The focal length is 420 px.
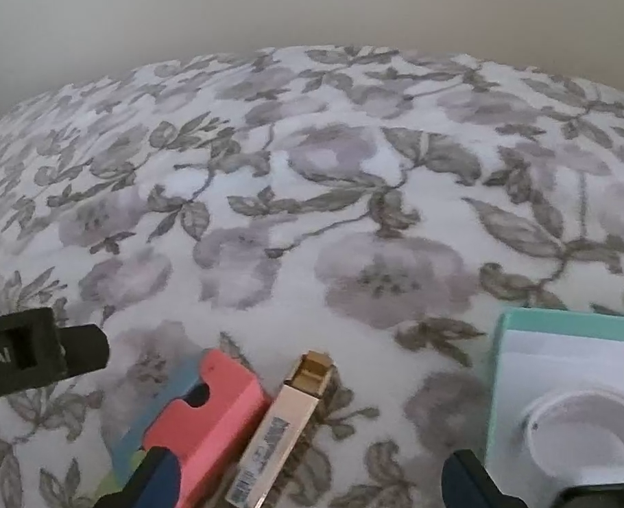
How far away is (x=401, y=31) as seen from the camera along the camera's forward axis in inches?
15.66

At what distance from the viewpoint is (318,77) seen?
364 millimetres

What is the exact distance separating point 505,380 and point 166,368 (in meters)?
0.155

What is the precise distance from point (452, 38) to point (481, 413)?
1.235ft

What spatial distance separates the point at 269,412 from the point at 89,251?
0.636ft

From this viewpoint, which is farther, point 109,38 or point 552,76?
point 109,38

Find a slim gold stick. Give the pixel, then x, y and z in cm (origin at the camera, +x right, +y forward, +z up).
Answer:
[276,452], at (-1.3, 13.8, -7.0)

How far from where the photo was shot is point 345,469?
14.7cm

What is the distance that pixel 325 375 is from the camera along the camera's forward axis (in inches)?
6.14

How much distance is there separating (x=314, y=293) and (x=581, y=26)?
377 millimetres

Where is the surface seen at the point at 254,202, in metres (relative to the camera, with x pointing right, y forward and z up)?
(-0.035, 0.259, 0.032)

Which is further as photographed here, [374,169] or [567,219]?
[374,169]

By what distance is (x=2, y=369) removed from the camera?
0.279ft

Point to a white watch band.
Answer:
(595, 445)

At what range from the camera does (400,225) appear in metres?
0.224

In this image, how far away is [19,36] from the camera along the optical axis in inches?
22.24

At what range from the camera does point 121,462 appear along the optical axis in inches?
5.74

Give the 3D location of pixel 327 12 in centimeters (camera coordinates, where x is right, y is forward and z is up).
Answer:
(1.7, 41.2, 27.0)

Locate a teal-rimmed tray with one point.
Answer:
(499, 404)

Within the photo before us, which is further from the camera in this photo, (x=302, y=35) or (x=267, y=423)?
(x=302, y=35)
